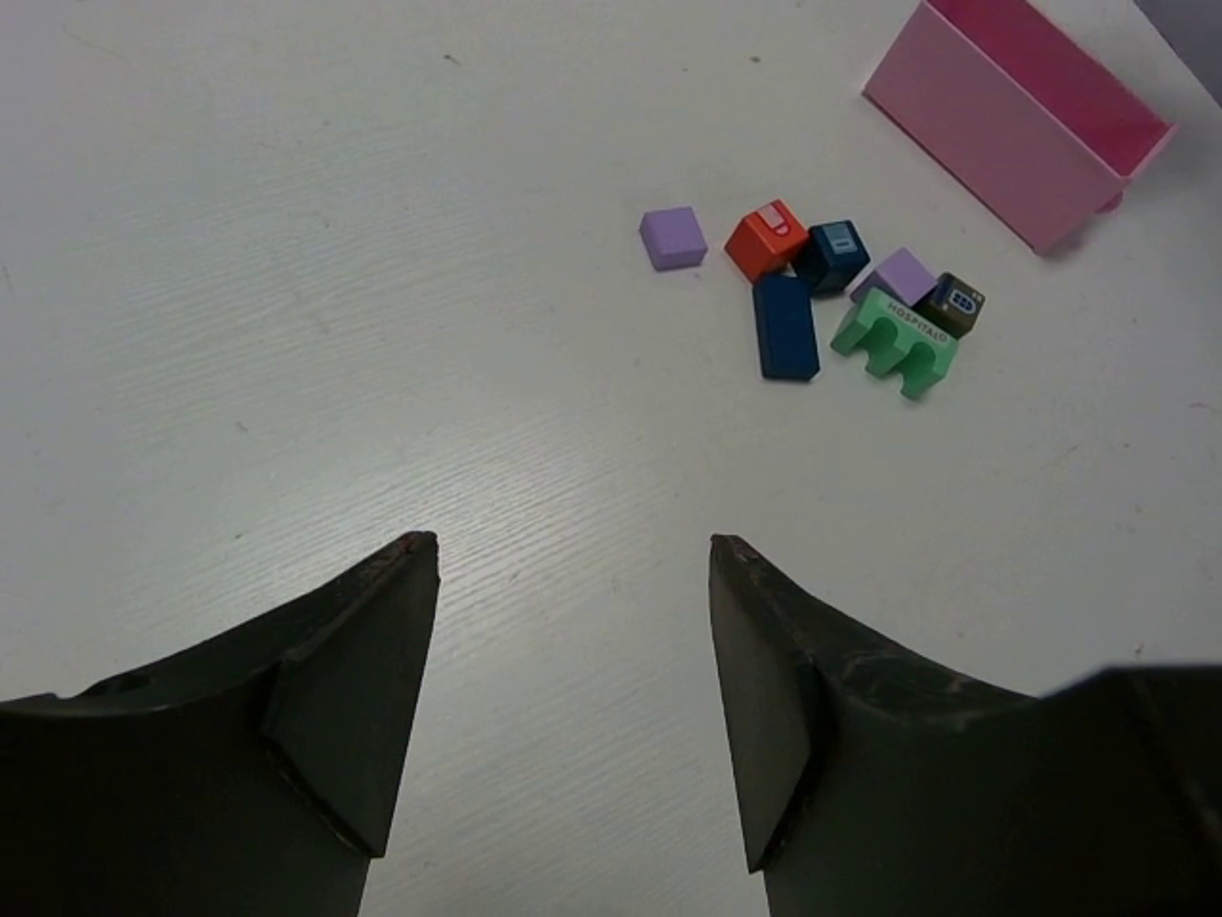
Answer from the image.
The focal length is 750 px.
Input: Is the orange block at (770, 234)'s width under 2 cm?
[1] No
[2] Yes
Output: 1
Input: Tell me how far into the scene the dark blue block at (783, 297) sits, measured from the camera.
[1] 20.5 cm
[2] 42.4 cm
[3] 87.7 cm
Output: 2
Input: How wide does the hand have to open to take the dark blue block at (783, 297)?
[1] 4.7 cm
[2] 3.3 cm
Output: 2
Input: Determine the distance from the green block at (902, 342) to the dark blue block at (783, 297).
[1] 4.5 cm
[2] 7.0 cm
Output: 2
